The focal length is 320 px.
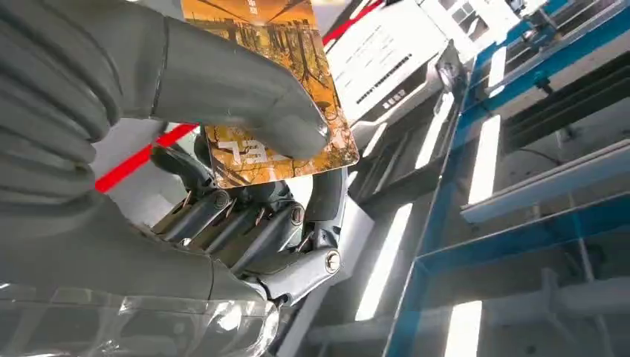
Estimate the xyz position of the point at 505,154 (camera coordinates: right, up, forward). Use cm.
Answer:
(183.4, 25.7, 308.6)

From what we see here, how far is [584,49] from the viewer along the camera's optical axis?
326.4 centimetres

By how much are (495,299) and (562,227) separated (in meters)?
0.57

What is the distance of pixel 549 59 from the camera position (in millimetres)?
3455

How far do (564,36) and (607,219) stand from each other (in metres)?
2.62

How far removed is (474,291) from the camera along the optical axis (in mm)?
2113

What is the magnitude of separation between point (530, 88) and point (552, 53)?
0.40 metres

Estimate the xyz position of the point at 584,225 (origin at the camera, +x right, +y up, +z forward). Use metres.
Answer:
(1.519, -0.253, 1.799)

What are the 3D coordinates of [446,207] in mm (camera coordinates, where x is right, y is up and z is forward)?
(1140, -235, 2806)

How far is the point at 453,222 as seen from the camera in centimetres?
264.5

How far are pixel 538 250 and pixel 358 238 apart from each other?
1.89 m

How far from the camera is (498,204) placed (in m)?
2.31

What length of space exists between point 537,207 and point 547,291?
0.59 m

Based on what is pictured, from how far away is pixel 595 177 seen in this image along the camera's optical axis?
1938 millimetres

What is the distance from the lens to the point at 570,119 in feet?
9.26

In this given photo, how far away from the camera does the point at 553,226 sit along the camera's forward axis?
188.3 centimetres

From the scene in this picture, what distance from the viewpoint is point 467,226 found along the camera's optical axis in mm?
2503
